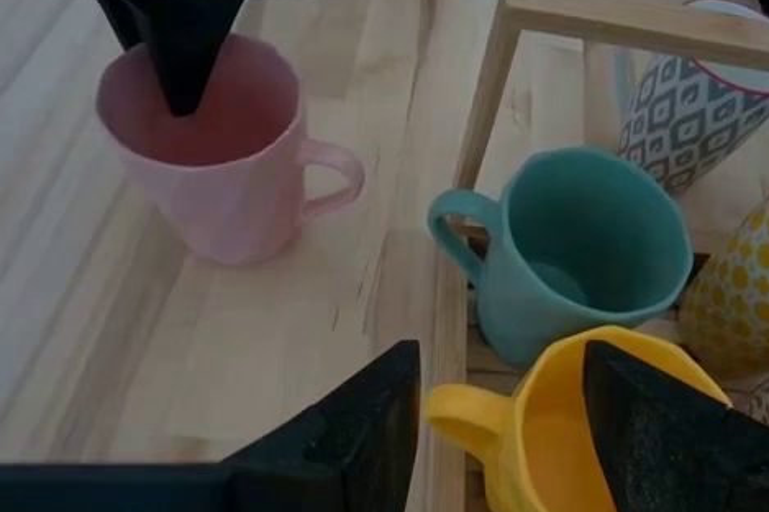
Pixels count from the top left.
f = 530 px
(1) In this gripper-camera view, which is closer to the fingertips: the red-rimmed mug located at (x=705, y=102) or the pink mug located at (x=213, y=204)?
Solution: the pink mug
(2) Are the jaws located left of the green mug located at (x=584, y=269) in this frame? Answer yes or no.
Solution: yes
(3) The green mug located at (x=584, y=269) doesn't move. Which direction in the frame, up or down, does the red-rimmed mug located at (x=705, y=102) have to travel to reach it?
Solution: down
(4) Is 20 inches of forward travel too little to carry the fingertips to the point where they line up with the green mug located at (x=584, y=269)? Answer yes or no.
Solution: no
